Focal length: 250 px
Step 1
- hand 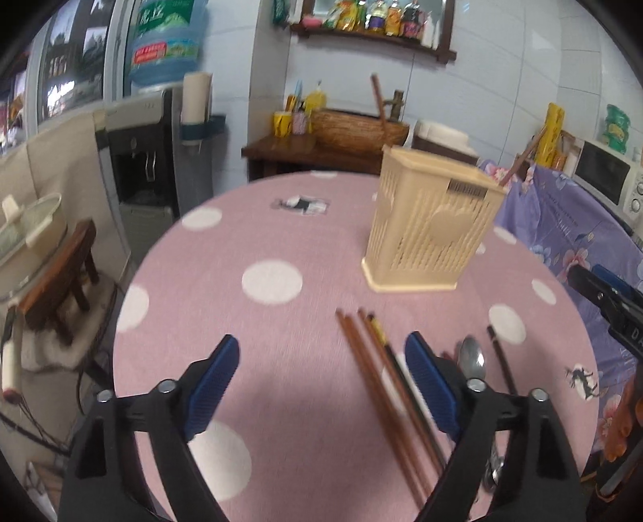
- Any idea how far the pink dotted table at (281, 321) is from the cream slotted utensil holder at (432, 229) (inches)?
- roughly 7.1 inches
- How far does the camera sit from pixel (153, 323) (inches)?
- It's roughly 8.4 inches from the lens.
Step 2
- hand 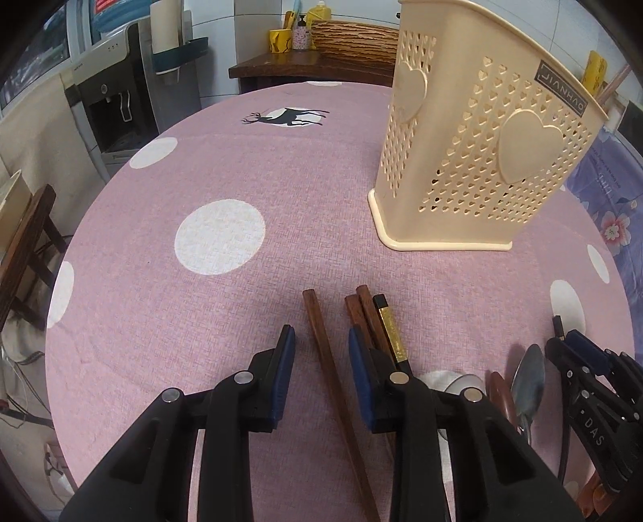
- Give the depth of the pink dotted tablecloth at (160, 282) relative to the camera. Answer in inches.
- 5.6 inches or so.
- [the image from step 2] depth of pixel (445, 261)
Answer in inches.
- Maybe 6.5 inches.
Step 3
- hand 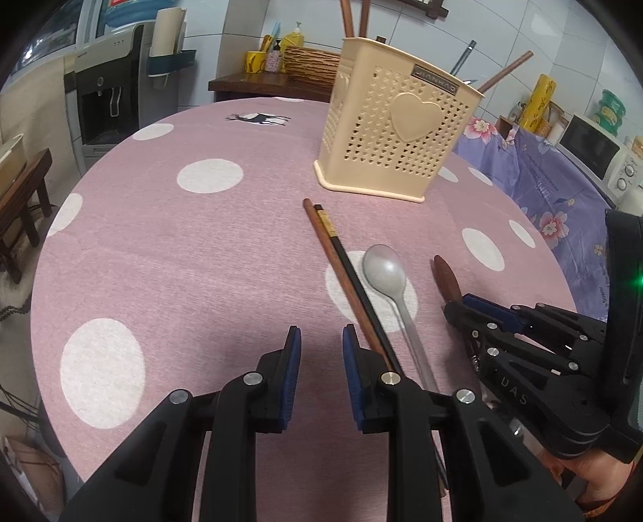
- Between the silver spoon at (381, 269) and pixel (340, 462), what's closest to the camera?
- Should be pixel (340, 462).
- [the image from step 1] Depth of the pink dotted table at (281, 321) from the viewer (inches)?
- Roughly 9.6 inches from the viewpoint.
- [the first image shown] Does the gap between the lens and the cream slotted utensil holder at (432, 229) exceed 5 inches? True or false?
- True
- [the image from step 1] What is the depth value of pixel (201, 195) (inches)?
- About 34.9 inches from the camera.
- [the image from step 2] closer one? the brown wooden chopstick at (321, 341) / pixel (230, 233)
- The brown wooden chopstick at (321, 341) is nearer the lens.
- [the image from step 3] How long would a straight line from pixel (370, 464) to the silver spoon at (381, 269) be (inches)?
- My estimate is 5.0 inches.
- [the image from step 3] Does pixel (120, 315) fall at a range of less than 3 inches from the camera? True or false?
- False
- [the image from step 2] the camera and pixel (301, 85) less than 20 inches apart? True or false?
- True
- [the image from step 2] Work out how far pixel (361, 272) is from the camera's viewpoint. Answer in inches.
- Roughly 6.1 inches from the viewpoint.
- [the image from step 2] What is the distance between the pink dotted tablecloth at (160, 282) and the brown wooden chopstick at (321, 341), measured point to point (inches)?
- I'd say 4.5 inches.
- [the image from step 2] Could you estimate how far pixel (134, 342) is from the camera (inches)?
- Approximately 4.7 inches.
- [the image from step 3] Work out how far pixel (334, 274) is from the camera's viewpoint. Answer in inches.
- Approximately 6.9 inches.
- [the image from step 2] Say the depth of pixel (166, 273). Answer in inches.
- It's 5.7 inches away.
